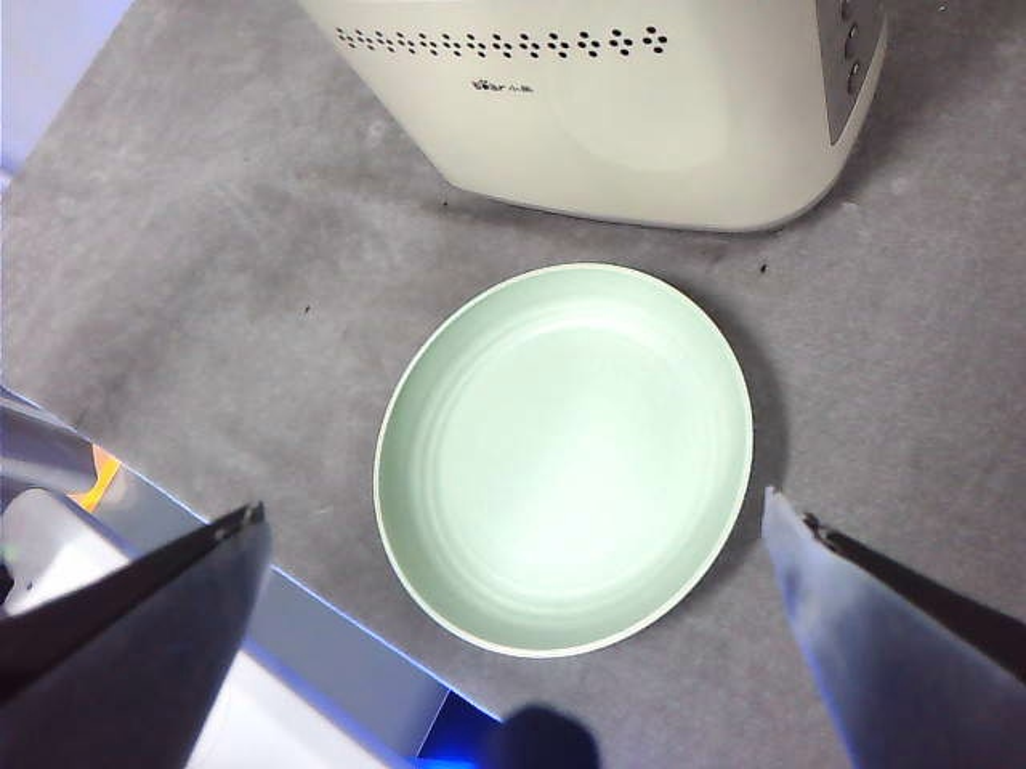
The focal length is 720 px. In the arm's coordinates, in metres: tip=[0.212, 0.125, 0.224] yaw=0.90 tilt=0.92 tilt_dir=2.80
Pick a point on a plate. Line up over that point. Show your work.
Plate: at (565, 462)
Spot straight below the gripper: (713, 664)
Error right in the picture ≈ -0.063 m
Error up in the picture ≈ 0.099 m
Picture right, in the arm's axes = (cos(yaw), sin(yaw)) = (cos(0.90), sin(0.90)) = (0.622, 0.783)
Picture up, in the arm's axes = (-sin(yaw), cos(yaw)) = (-0.783, 0.622)
Move = error right × picture right + error up × picture up = -0.063 × (0.622, 0.783) + 0.099 × (-0.783, 0.622) = (-0.117, 0.012) m
Goal = tip + move = (0.212, 0.125) + (-0.117, 0.012) = (0.095, 0.137) m
Length of the move = √((-0.117)² + 0.012²) = 0.118 m
Lined up already (within 0.02 m)? 0.118 ≥ 0.02, so no
